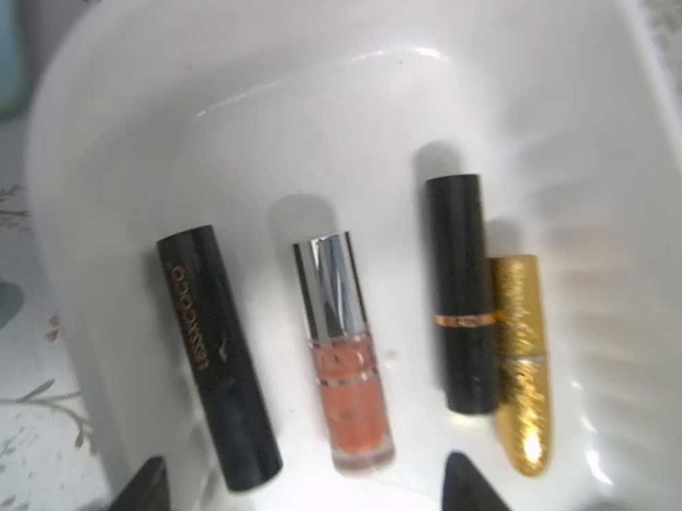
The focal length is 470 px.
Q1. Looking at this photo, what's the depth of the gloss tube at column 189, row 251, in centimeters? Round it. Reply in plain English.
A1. The z-distance from the camera to the gloss tube at column 189, row 251 is 15 cm.

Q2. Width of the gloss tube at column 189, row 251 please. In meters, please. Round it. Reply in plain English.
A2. To fit around the gloss tube at column 189, row 251, the fingers should spread 0.02 m.

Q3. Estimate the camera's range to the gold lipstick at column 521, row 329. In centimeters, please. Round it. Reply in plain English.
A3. The range from the camera to the gold lipstick at column 521, row 329 is 16 cm.

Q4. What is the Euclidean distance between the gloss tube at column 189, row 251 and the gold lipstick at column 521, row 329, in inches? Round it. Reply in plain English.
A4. The gold lipstick at column 521, row 329 lies at a distance from the gloss tube at column 189, row 251 of about 5 in.

